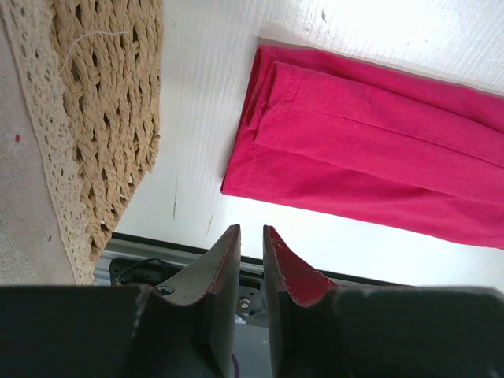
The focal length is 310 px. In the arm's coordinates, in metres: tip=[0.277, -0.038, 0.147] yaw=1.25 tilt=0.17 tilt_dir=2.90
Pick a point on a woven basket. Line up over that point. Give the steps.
Woven basket: at (109, 72)
Spot straight below the gripper: (254, 117)
Error right in the image ≈ -0.068 m
Error up in the image ≈ 0.059 m
Image right, in the arm's axes = (cos(yaw), sin(yaw)) = (cos(1.25), sin(1.25)) = (0.315, 0.949)
Image up, in the arm's axes = (-sin(yaw), cos(yaw)) = (-0.949, 0.315)
Move = error right × image right + error up × image up = -0.068 × (0.315, 0.949) + 0.059 × (-0.949, 0.315) = (-0.077, -0.046) m
New position = tip + move = (0.277, -0.038) + (-0.077, -0.046) = (0.200, -0.084) m
Distance to move = √((-0.077)² + (-0.046)²) = 0.090 m
Lined up to begin with (within 0.02 m)? 0.090 ≥ 0.02, so no
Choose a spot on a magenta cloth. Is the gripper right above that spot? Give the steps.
Magenta cloth: at (343, 137)
Spot straight below the gripper: (254, 117)
Error right in the image ≈ 0.073 m
Error up in the image ≈ -0.019 m
Image right, in the arm's axes = (cos(yaw), sin(yaw)) = (cos(1.25), sin(1.25)) = (0.315, 0.949)
Image up, in the arm's axes = (-sin(yaw), cos(yaw)) = (-0.949, 0.315)
Move = error right × image right + error up × image up = 0.073 × (0.315, 0.949) + (-0.019) × (-0.949, 0.315) = (0.041, 0.063) m
New position = tip + move = (0.277, -0.038) + (0.041, 0.063) = (0.318, 0.025) m
Distance to move = √(0.041² + 0.063²) = 0.075 m
Lined up (within 0.02 m)? 0.075 ≥ 0.02, so no
